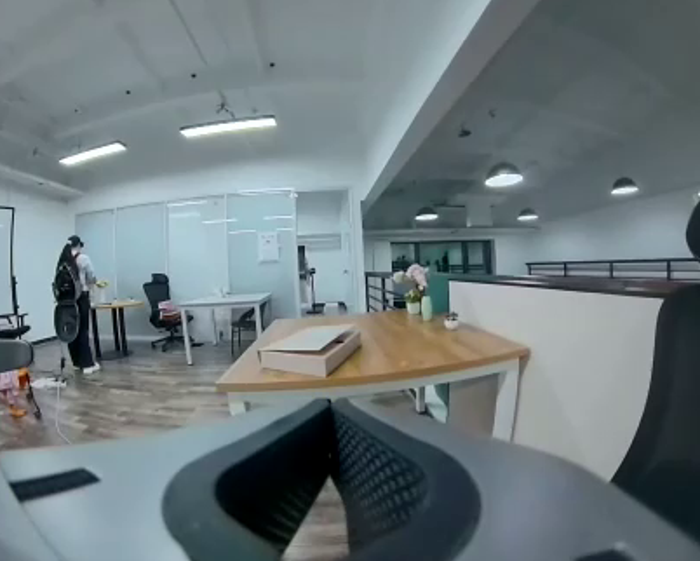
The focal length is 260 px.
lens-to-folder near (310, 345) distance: 0.80 m
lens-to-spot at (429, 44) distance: 1.29 m
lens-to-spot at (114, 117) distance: 2.59 m
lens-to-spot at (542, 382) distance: 0.73 m
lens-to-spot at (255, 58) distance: 2.54 m
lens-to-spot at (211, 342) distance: 3.82 m
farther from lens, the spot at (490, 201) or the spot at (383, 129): The spot at (490, 201)
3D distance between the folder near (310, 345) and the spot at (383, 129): 2.64 m
